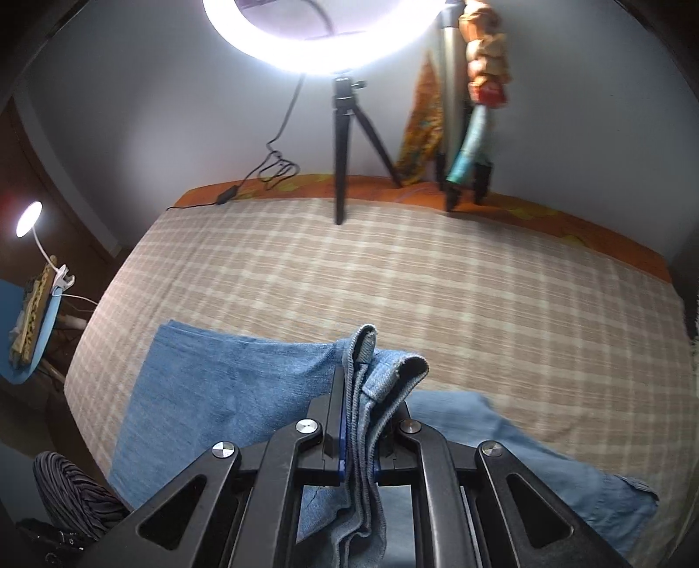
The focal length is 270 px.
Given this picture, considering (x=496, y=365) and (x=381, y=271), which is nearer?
(x=496, y=365)

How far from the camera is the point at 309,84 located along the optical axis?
299mm

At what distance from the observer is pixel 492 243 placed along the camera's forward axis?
30.6 centimetres

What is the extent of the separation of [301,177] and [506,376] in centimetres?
45.4

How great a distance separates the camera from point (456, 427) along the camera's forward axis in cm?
18.6

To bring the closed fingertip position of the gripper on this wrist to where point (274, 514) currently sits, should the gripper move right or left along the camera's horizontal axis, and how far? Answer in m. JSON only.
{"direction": "left", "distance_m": 0.017}

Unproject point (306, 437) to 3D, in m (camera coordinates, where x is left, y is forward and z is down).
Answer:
(0.013, 0.070, 0.040)

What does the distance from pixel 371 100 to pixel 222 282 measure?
33.3cm

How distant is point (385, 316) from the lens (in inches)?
10.74

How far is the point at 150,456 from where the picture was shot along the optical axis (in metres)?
0.188

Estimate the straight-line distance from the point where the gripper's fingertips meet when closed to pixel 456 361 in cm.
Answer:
14.3

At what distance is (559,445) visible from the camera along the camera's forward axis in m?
0.164

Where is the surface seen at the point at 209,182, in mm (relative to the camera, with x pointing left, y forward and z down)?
(355, 550, -291)

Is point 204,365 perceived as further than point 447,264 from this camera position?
No

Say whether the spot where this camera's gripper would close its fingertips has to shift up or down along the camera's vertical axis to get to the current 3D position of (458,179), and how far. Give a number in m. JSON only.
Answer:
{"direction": "up", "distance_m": 0.173}

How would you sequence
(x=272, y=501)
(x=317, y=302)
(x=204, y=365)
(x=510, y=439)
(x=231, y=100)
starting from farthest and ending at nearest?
(x=231, y=100) → (x=317, y=302) → (x=204, y=365) → (x=510, y=439) → (x=272, y=501)

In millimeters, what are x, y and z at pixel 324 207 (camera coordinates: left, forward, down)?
(43, 390, -140)

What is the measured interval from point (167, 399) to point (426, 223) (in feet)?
1.232

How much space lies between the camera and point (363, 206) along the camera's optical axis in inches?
14.82

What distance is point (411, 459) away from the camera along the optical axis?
66 mm

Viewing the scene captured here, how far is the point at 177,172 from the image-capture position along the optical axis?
1.783ft

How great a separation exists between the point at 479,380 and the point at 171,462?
0.313m

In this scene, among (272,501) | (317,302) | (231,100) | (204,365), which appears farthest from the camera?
(231,100)

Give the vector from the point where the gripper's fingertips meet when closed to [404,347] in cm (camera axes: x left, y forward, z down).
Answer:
(-4.8, 12.2, 0.8)

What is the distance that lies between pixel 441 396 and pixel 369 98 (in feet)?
1.255

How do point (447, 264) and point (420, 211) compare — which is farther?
point (420, 211)

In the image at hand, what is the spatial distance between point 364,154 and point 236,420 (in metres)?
0.397
